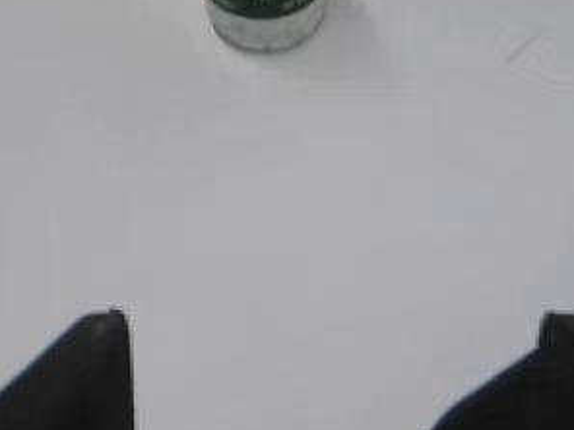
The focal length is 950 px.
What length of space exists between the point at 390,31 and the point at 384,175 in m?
0.087

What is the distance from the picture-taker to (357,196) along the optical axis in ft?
1.370

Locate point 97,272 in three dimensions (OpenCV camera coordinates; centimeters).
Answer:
(-7.8, 2.3, 39.9)

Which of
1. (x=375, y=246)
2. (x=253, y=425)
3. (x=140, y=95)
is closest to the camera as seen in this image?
(x=253, y=425)

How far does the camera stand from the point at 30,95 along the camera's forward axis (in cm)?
44.7

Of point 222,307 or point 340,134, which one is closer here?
point 222,307

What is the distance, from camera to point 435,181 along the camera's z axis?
42.2cm

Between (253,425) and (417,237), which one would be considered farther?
(417,237)

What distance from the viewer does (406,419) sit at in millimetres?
366

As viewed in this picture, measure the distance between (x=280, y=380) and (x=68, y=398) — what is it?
0.923 ft

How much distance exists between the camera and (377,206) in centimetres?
41.5

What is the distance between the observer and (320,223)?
41.1 centimetres

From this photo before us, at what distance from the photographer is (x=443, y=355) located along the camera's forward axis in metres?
0.380

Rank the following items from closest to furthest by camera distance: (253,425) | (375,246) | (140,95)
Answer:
1. (253,425)
2. (375,246)
3. (140,95)

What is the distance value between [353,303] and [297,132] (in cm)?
8.9

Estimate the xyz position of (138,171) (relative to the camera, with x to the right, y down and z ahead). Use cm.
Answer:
(-6.6, -2.0, 42.5)

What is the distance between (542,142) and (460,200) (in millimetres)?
51

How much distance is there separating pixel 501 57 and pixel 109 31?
7.61 inches

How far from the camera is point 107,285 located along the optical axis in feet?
1.297

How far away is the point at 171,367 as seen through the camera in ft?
1.238

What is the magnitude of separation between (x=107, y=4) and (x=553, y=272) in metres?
0.252

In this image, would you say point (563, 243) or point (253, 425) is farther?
point (563, 243)

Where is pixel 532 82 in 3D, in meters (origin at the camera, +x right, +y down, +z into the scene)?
(0.118, -0.064, 0.452)
